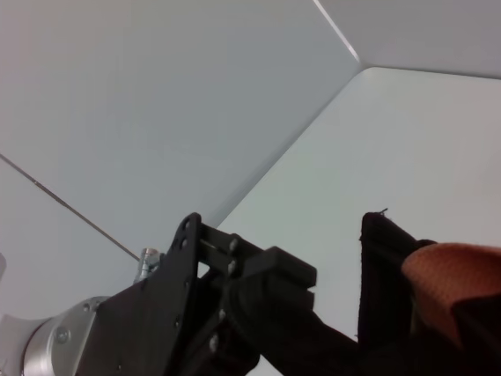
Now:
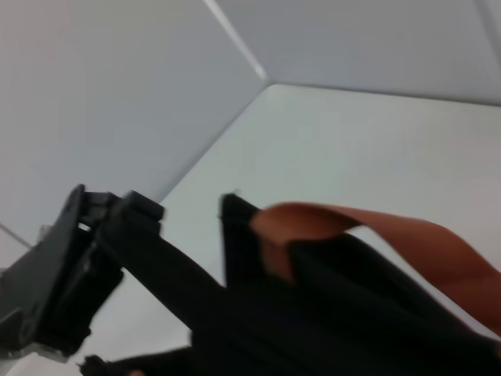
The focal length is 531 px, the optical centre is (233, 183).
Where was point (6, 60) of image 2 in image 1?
[93, 44]
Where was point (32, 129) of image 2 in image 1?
[118, 116]
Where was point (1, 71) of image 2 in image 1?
[88, 56]
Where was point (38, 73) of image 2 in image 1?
[125, 57]
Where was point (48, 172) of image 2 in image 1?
[135, 161]
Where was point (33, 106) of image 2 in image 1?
[119, 92]
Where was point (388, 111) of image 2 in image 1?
out of view
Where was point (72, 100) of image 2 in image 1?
[159, 85]
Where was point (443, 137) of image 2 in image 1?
out of view
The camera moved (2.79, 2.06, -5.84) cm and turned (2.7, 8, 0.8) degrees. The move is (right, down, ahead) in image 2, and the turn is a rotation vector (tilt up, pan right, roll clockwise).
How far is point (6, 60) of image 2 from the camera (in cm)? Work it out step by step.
Match in image 1: (93, 44)
Lens distortion: small
With the camera's turn undone = (93, 44) rotated by (-2.7, -8, -0.8) degrees = (10, 67)
Shift in y = 67 − 60 = 7 px, too small to triangulate
Depth by eye ≈ 65.6 cm
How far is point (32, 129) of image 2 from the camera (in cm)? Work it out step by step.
Match in image 1: (118, 116)
Lens distortion: small
With the camera's turn undone = (118, 116) rotated by (-2.7, -8, -0.8) degrees = (37, 141)
Shift in y = 141 − 129 = 12 px
Pixels from centre = 141 − 183 = -42 px
Depth = (focal length × move down − pixels from centre × move ahead) / shift = (531 × 2.06 − (-42) × (-5.84)) / 12 = (1093.86 − 245.28) / 12 = 848.58 / 12 = 70.7 cm
